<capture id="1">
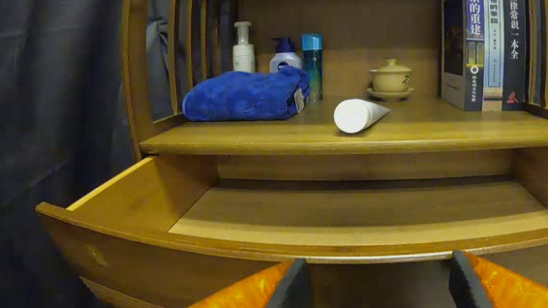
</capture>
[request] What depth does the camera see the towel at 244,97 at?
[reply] 0.454 m
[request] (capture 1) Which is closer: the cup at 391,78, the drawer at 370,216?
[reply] the drawer
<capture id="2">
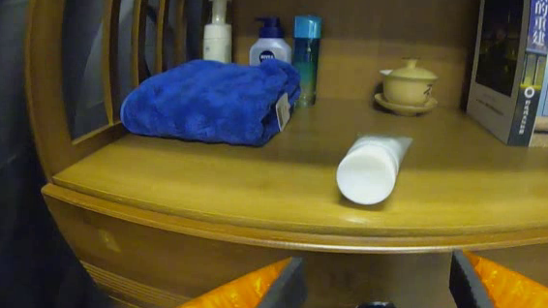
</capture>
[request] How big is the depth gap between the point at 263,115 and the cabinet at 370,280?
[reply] 0.124 m
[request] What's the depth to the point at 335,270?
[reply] 0.179 m
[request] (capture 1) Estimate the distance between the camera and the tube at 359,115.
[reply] 0.329 m
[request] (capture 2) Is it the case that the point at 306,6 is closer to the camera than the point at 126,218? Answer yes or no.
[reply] no
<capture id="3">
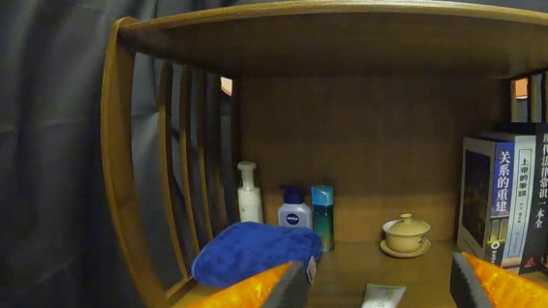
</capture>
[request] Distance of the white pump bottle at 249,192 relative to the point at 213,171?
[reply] 0.100 m
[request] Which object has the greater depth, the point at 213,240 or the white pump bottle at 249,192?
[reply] the white pump bottle at 249,192
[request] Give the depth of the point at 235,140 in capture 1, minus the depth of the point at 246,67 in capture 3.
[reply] -0.162 m
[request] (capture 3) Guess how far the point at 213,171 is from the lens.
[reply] 0.562 m
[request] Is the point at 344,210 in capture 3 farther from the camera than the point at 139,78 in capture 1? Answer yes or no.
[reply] yes
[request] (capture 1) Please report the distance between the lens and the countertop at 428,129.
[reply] 0.338 m
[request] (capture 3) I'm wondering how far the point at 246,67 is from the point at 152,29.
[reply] 0.248 m
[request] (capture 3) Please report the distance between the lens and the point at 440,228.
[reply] 0.574 m
